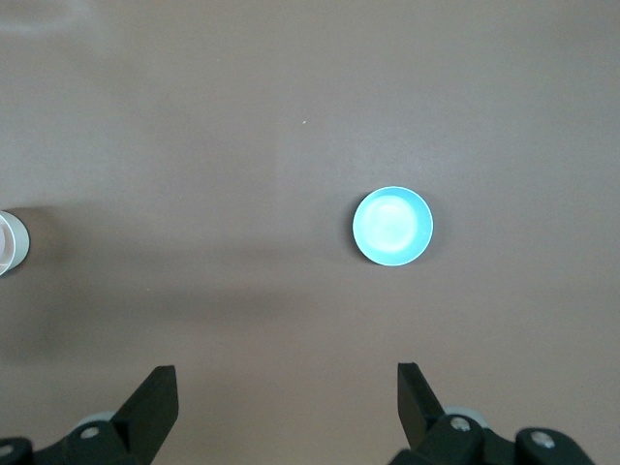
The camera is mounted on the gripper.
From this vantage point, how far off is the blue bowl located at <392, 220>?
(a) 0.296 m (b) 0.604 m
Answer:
(b) 0.604 m
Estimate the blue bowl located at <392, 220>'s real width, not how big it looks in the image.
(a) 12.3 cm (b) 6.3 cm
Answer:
(a) 12.3 cm
